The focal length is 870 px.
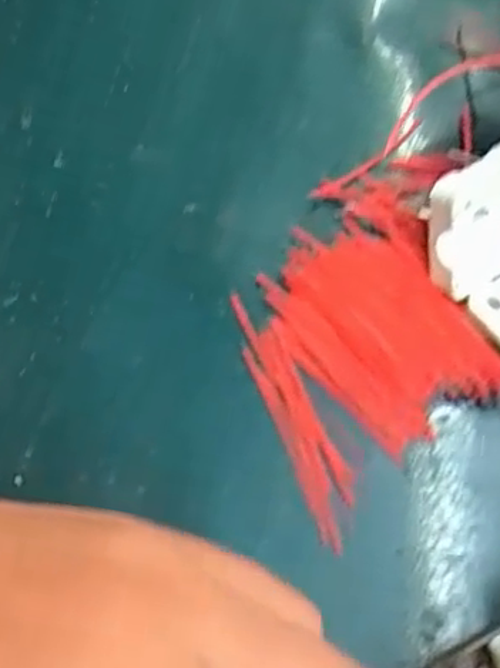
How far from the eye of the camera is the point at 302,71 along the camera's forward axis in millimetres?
320

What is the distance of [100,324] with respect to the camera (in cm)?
27.3

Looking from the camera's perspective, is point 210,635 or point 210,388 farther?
point 210,388

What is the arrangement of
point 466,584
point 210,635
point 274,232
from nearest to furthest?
point 210,635 → point 466,584 → point 274,232

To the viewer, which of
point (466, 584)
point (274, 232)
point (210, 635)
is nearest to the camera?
point (210, 635)

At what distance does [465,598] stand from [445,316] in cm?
8.0

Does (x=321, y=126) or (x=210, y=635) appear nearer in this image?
(x=210, y=635)

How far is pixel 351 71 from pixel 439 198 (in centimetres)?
8.9

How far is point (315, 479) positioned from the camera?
0.261m

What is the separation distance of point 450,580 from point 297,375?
0.230 feet

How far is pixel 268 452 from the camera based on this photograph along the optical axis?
0.862ft

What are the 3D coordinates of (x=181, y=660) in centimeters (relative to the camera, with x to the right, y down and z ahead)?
(-1.1, 5.1, 14.1)

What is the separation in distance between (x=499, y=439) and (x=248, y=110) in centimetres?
13.9

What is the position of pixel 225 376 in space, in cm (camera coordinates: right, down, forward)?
(-0.8, 1.3, 27.1)

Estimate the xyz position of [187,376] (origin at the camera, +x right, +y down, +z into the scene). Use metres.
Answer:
(-0.020, 0.013, 0.270)

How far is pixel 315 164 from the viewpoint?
11.87 inches

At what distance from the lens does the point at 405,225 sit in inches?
11.39

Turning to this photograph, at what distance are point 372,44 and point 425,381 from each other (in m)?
0.134

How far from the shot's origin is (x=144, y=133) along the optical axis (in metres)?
0.310

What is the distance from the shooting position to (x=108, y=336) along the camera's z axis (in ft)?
0.891

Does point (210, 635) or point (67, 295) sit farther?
point (67, 295)

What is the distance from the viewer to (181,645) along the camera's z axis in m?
0.142

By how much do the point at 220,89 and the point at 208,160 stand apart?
0.108 ft
